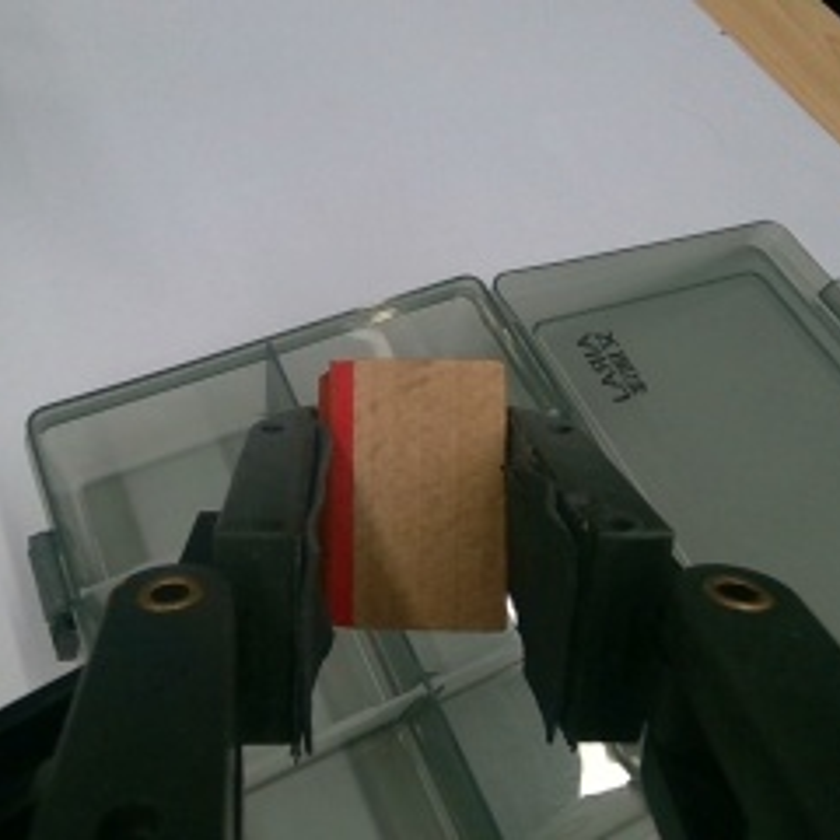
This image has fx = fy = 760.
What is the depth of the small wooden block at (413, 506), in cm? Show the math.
Actual size ≈ 3.2 cm
Edge pixels: (413, 362), (413, 628)
Apparent size = 628 - 362 = 266 px
Depth = focal length × actual size / apparent size = 760 × 3.2 / 266 = 9.1 cm
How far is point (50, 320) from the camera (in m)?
0.251
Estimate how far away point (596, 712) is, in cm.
7.5
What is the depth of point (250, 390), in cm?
21.8
